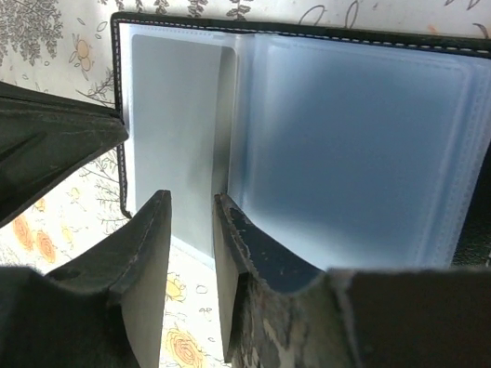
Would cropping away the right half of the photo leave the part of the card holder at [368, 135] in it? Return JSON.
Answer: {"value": "no"}
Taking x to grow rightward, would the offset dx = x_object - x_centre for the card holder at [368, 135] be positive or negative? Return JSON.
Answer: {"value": "positive"}
